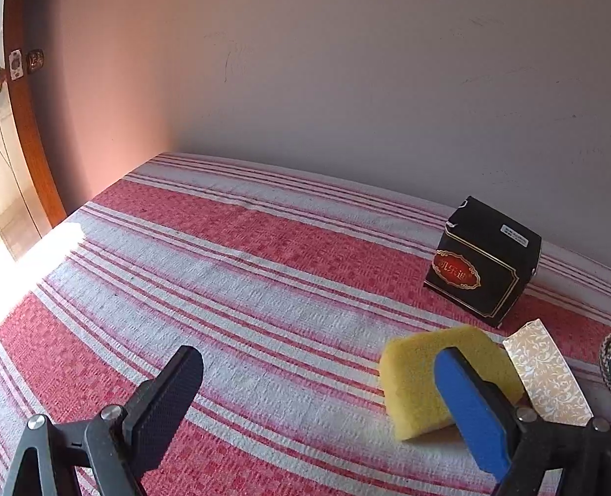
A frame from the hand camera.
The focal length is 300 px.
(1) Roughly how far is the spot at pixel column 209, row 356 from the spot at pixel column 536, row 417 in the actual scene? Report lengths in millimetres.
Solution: About 153 millimetres.
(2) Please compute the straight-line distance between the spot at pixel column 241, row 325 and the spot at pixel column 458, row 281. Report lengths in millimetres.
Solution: About 134 millimetres.
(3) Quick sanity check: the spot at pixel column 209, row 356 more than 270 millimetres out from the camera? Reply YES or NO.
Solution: NO.
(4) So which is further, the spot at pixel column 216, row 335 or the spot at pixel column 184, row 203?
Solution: The spot at pixel column 184, row 203.
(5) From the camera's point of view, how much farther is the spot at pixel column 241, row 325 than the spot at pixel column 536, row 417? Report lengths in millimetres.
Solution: About 115 millimetres.
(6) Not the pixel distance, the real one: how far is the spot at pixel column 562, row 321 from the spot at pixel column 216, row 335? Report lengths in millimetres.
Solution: About 253 millimetres.
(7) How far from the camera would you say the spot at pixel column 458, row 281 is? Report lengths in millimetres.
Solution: About 171 millimetres.
